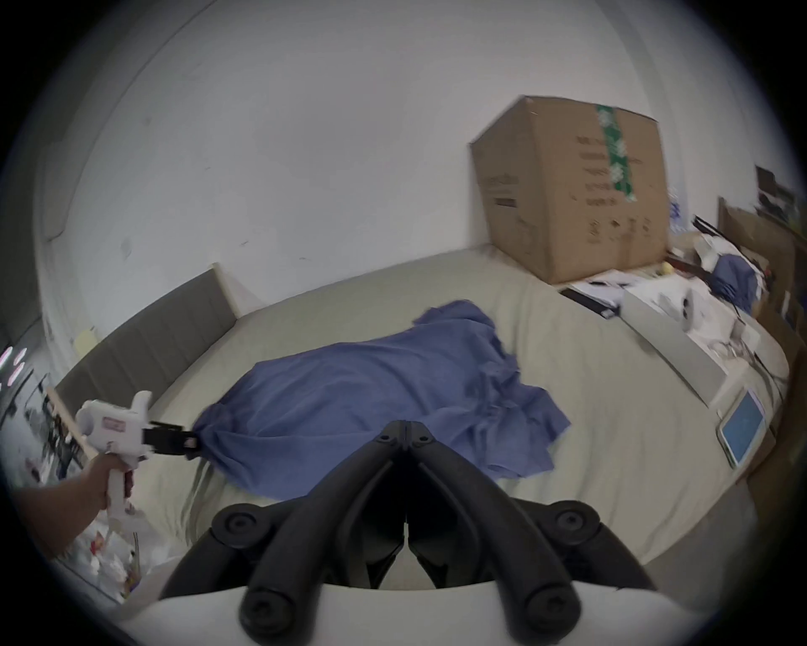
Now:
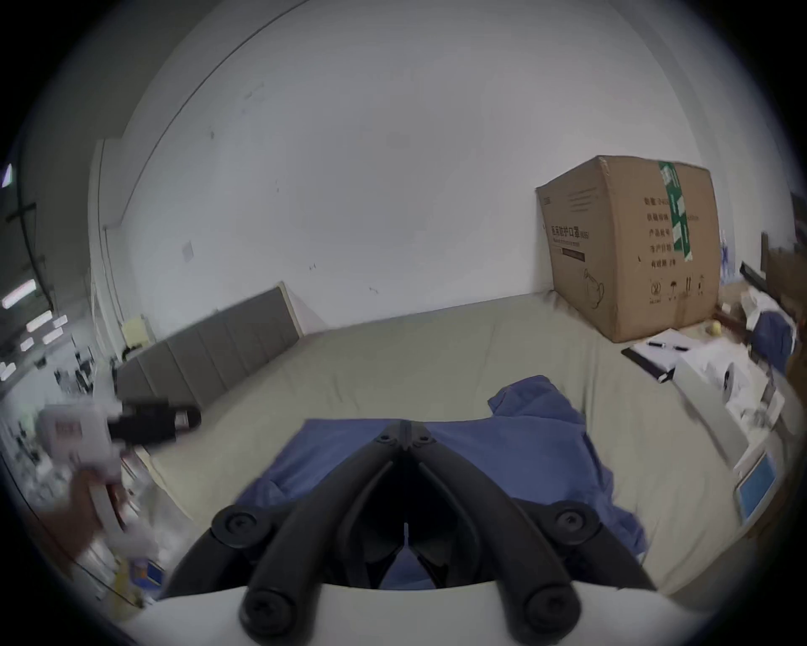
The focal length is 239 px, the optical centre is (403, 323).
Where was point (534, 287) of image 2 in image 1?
[469, 242]
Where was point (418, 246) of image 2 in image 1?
[347, 210]
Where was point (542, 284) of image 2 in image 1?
[478, 239]
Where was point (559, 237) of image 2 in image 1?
[492, 188]
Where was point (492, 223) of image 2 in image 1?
[422, 181]
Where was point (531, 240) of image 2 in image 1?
[464, 195]
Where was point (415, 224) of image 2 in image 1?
[342, 188]
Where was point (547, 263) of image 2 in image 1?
[482, 217]
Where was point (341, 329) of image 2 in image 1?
[278, 304]
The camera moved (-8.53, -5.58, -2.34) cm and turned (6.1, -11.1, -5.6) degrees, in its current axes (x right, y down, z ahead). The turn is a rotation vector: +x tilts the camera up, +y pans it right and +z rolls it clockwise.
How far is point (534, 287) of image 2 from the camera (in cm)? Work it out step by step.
Match in image 1: (469, 242)
Lens distortion: too large to triangulate
Depth by eye ≈ 106.2 cm
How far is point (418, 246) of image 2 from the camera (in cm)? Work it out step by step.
Match in image 1: (347, 210)
Lens distortion: too large to triangulate
Depth by eye ≈ 113.4 cm
